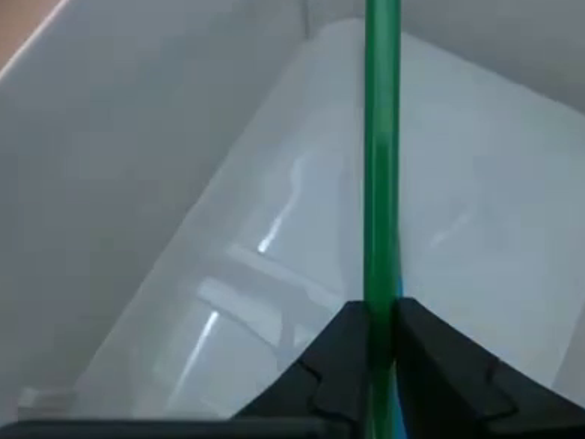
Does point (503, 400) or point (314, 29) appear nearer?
point (503, 400)

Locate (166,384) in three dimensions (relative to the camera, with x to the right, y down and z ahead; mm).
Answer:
(-37, 49, 146)

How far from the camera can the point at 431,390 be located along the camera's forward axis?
7.4 cm

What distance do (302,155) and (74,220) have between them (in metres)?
0.077

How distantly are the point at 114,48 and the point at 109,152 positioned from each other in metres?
0.025

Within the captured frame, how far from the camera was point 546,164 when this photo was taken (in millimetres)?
160

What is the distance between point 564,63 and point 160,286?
14.9 cm

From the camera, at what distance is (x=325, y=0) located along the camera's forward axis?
172mm

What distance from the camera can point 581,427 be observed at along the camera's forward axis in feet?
0.120

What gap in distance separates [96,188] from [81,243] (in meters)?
0.015

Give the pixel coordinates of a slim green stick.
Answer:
(377, 129)

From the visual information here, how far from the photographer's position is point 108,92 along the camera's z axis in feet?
0.359

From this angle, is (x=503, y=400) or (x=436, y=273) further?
(x=436, y=273)

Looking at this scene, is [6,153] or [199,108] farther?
[199,108]

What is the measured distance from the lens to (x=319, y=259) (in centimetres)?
15.5

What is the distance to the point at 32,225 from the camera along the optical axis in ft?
0.354

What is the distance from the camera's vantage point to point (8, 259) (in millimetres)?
106

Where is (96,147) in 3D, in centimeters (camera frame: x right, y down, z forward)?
(-4.4, -1.6, 11.5)
